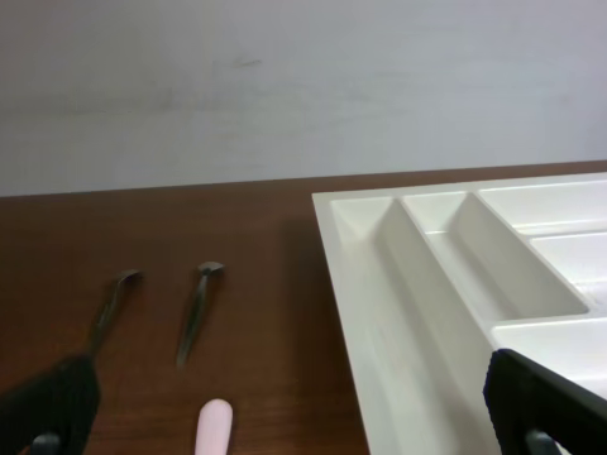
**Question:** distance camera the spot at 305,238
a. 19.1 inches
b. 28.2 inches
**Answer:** a. 19.1 inches

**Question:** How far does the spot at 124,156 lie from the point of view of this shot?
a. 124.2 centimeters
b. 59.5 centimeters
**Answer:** b. 59.5 centimeters

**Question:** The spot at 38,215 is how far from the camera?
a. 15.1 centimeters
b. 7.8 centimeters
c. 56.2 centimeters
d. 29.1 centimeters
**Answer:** c. 56.2 centimeters

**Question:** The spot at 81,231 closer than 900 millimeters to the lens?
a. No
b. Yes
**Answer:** b. Yes

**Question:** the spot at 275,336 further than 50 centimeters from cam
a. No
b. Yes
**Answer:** a. No

